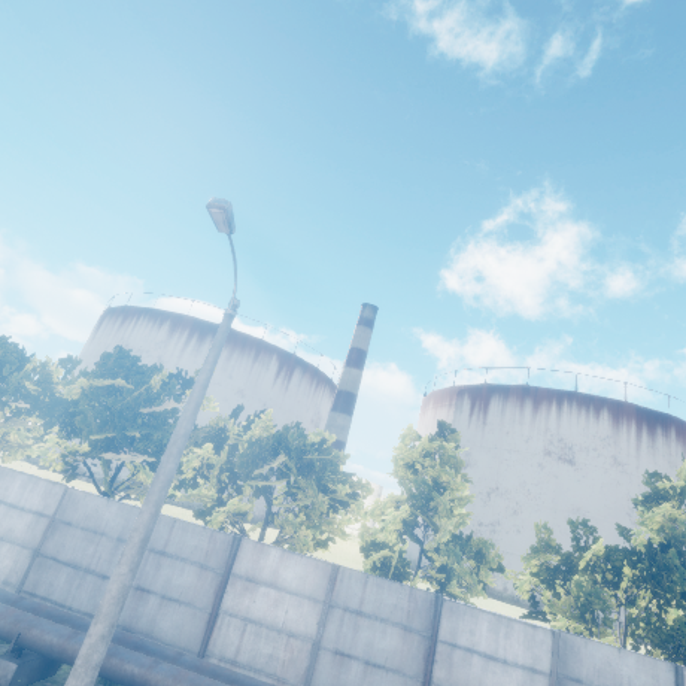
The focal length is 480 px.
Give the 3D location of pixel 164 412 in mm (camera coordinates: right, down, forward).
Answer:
(-6433, 2453, 18273)

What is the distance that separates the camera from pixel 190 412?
35.9 feet

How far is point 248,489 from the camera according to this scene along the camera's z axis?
20743 mm

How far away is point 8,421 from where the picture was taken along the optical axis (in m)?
22.6

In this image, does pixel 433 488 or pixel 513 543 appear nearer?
pixel 433 488

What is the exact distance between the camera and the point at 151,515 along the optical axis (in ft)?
33.7

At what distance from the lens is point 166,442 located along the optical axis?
675 inches

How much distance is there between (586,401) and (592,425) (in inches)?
143

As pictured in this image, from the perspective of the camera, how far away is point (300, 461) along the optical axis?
18.9 m

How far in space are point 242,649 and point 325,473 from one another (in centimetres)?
616

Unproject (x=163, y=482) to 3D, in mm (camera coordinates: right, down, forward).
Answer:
(-3651, 2819, 10459)

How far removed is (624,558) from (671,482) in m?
4.42

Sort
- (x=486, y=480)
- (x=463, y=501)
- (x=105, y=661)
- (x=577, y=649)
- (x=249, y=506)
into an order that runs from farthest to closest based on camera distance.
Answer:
(x=486, y=480)
(x=249, y=506)
(x=463, y=501)
(x=577, y=649)
(x=105, y=661)

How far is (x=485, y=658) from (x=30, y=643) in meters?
10.5

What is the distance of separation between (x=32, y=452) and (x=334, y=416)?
181 ft

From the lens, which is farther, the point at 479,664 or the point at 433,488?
the point at 433,488

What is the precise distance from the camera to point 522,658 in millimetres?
12429

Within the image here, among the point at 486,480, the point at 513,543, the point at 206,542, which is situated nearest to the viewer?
the point at 206,542

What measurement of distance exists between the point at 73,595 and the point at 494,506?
68.4 metres

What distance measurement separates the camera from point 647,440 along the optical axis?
70.9 meters

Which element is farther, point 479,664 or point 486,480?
point 486,480

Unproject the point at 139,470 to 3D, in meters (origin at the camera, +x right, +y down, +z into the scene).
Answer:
(-7.19, 4.47, 18.17)

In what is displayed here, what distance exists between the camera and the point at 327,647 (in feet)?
43.8
